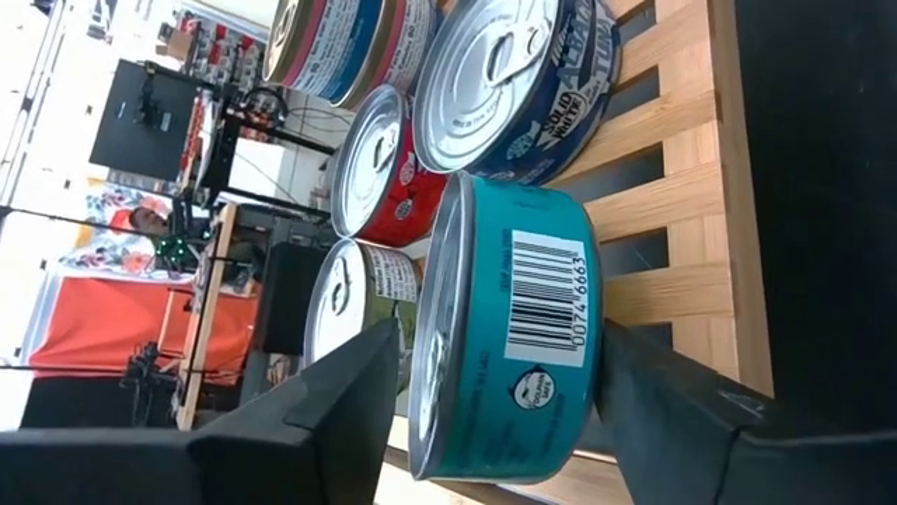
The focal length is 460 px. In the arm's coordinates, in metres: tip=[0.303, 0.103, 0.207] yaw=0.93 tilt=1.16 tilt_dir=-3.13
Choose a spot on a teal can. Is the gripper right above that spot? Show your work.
Teal can: pixel (512, 337)
Where the gripper would land: (494, 336)
Error right in the image ≈ 0.014 m
Error up in the image ≈ -0.005 m
Image right, in the arm's axes = (cos(yaw), sin(yaw)) = (cos(0.93), sin(0.93)) = (0.598, 0.802)
Image up, in the arm's axes = (-sin(yaw), cos(yaw)) = (-0.802, 0.598)
Move = error right * image right + error up * image up = 0.014 * (0.598, 0.802) + (-0.005) * (-0.802, 0.598) = (0.012, 0.008) m
Target = tip + move = (0.303, 0.103) + (0.012, 0.008) = (0.315, 0.111) m
Length of the move = sqrt(0.012^2 + 0.008^2) = 0.014 m
Lined up (within 0.02 m)? 0.014 < 0.02, so yes
